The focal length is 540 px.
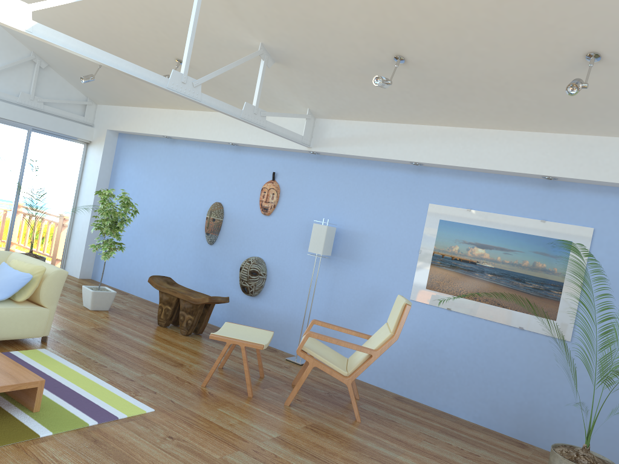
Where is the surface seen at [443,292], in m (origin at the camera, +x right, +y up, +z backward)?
(1.24, -0.56, -4.96)

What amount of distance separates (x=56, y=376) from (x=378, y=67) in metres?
3.46

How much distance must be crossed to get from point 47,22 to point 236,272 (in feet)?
11.8

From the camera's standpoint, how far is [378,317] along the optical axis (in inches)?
209

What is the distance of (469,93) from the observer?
433cm

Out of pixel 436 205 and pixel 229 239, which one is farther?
pixel 229 239

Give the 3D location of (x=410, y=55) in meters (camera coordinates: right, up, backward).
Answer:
(0.79, 1.38, -4.20)

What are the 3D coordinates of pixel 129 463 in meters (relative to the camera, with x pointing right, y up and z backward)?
(-0.97, -1.24, -2.87)

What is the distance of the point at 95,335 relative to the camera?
5107 millimetres

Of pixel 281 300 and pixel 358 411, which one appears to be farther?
pixel 281 300

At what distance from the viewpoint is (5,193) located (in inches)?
279

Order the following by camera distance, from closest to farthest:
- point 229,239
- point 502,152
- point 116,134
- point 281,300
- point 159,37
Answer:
point 502,152
point 159,37
point 281,300
point 229,239
point 116,134

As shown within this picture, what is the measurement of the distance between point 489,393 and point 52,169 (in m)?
6.42

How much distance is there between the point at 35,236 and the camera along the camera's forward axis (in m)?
7.57

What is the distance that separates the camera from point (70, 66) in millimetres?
7029

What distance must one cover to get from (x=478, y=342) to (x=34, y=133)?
630 centimetres

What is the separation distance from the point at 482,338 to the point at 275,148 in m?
3.00

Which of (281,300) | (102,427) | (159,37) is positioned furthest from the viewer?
(281,300)

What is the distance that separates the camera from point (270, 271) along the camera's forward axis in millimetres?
6104

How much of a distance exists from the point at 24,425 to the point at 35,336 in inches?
61.9

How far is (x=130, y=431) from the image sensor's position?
3.26m

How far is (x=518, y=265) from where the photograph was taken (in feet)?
15.1

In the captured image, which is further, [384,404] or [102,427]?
[384,404]
